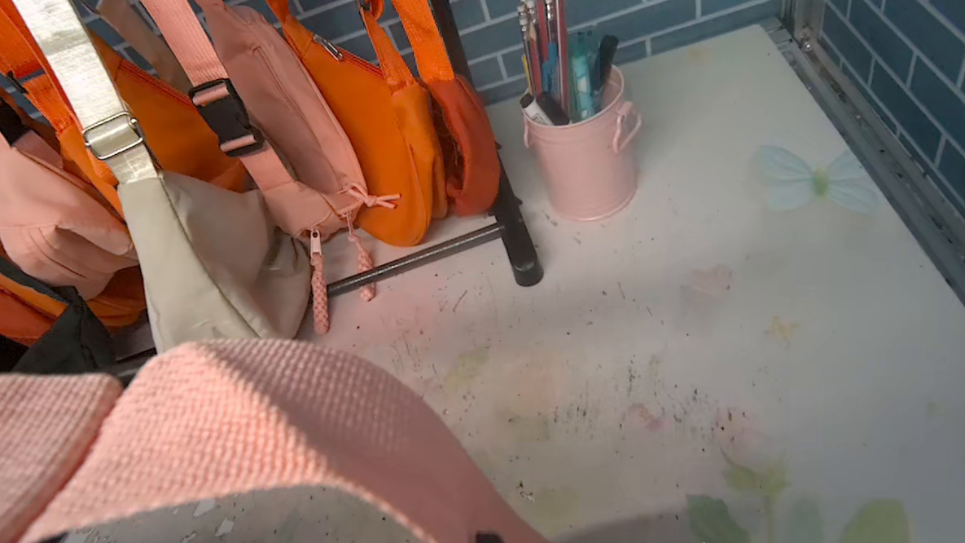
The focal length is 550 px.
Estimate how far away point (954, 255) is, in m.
0.42
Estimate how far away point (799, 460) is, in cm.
36.7
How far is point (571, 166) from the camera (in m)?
0.52
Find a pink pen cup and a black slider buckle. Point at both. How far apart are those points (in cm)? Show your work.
Pink pen cup: pixel (584, 153), depth ~ 50.2 cm
Black slider buckle: pixel (215, 95), depth ~ 47.9 cm
Offset across the image ~ 33.1 cm
Depth offset = 50.2 - 47.9 = 2.3 cm
Distance = sqrt(offset across the image**2 + depth offset**2) = sqrt(33.1**2 + 2.3**2) = 33.2 cm
